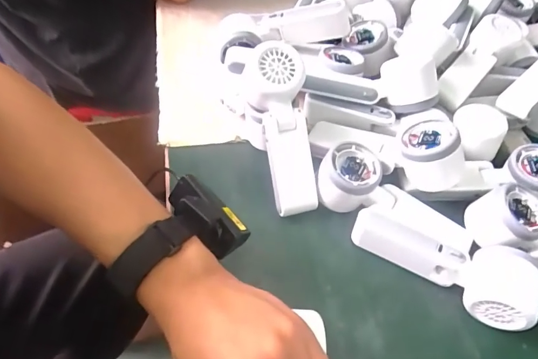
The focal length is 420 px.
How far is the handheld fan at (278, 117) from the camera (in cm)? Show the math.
Edge pixels: (267, 40), (286, 217)
True size ~ 17.6 cm
Size in the image = sqrt((286 - 267)**2 + (217 - 40)**2) = 178 px
Depth = focal length * true size / size in the image = 420 * 17.6 / 178 = 41.5 cm
